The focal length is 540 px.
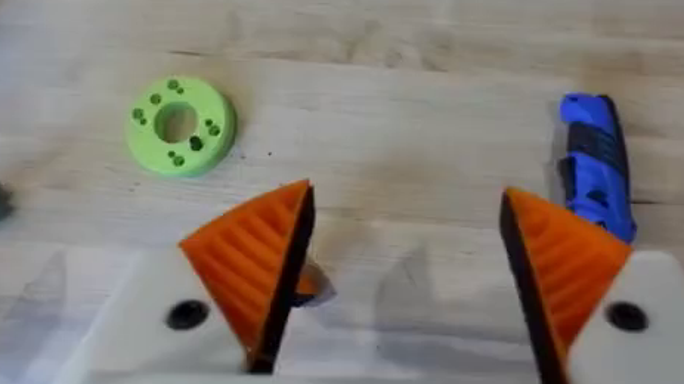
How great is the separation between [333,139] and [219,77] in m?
0.122

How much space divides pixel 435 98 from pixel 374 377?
24.2 cm

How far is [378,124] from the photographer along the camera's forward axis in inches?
18.77

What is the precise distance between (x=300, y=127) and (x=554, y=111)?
225 mm

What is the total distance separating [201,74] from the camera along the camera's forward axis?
50.8 cm

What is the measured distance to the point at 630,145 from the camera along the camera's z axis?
1.459ft

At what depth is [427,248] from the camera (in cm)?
44.9

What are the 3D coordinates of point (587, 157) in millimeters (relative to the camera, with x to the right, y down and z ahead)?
(194, -27, 413)

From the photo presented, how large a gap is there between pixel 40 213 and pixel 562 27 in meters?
0.491

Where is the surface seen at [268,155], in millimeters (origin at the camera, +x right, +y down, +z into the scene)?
(-64, -32, 483)

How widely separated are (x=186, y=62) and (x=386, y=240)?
9.74 inches

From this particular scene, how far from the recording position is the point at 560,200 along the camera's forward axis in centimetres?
44.4

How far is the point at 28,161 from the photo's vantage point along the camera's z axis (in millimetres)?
511

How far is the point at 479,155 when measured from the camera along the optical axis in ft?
1.507

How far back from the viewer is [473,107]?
0.469 metres

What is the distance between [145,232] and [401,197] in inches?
8.68

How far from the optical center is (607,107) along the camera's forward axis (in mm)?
419

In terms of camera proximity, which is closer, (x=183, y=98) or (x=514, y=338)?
(x=514, y=338)

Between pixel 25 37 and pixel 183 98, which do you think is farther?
pixel 25 37

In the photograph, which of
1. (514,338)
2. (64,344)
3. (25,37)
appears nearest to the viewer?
(514,338)

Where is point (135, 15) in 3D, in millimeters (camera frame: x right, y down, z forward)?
(-195, -168, 531)

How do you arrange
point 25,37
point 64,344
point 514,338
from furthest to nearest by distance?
point 25,37
point 64,344
point 514,338
